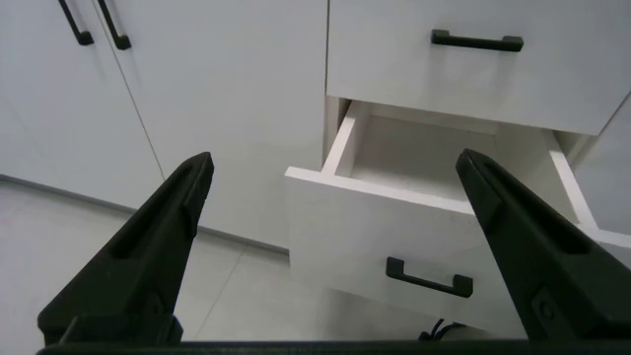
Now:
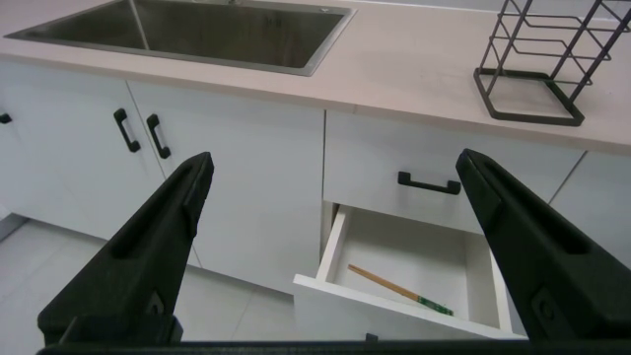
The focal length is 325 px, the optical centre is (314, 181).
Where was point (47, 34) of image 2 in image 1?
out of view
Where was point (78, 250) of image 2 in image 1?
[43, 210]
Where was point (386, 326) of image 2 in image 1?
[419, 241]
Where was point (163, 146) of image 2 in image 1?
[120, 33]
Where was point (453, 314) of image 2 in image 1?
hidden
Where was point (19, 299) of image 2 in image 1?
out of view
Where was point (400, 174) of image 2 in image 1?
[435, 32]
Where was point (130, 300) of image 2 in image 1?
on the gripper
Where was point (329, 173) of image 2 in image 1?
[335, 45]
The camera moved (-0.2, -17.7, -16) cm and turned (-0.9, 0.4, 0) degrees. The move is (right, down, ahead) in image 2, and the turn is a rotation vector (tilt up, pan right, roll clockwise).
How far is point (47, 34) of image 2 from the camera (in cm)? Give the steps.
Match in image 1: out of view, so can't triangulate
Depth by eye ≈ 74.8 cm
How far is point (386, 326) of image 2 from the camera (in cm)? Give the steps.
Match in image 1: (419, 241)
Lens distortion: small
Corrected for the turn = (419, 241) rotated by (0.9, -0.4, 0) degrees = (416, 236)
Parallax in y = 236 - 326 = -90 px
Pixels from centre = 236 - 181 = 55 px
Depth = (focal length · move down - pixels from centre · move ahead) / parallax = (325 · (-17.7) - 55 · (-16)) / (-90) = (-5752.5 - (-880)) / (-90) = -4872.5 / (-90) = 54.1 cm
